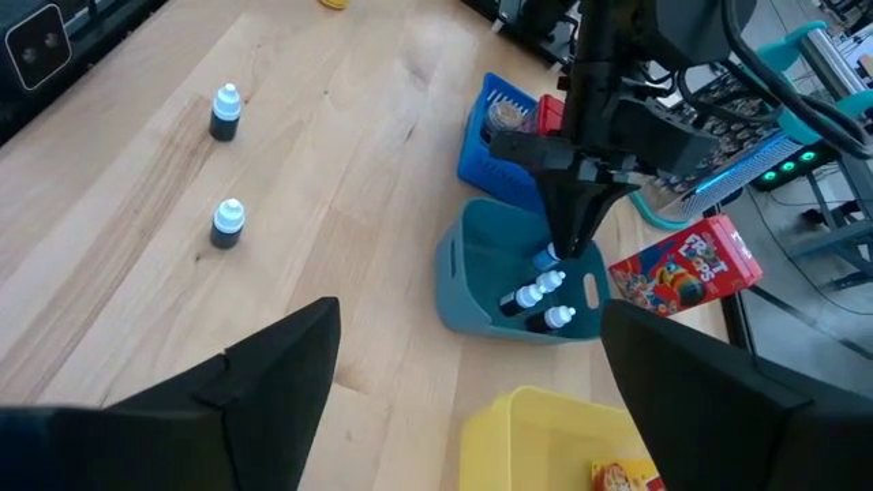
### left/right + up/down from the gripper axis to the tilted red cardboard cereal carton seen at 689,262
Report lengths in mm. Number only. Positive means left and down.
-240, 114

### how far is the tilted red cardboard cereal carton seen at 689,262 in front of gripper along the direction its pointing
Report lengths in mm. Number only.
303

